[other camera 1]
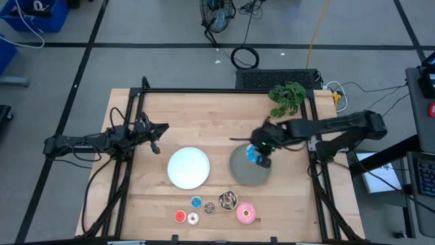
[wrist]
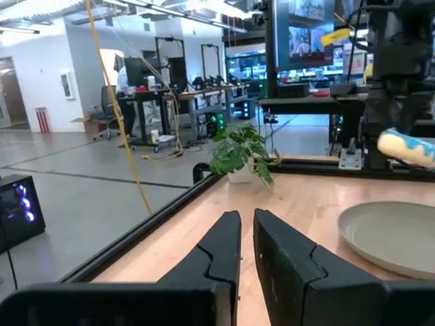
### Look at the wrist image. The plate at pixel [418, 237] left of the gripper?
no

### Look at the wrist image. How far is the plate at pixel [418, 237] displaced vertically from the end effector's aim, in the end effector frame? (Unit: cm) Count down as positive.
19.1

